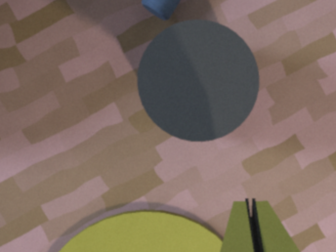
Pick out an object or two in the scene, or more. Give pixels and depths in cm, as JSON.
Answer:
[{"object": "cylinder", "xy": [198, 80], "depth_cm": 12.9}]

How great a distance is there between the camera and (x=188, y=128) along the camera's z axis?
130mm

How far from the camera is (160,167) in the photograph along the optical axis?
173 millimetres

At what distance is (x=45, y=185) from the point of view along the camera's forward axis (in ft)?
0.578

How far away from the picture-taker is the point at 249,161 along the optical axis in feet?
0.559

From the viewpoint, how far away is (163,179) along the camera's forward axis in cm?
17.3

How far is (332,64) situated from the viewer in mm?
165

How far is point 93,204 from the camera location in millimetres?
176

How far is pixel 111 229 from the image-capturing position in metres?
0.172
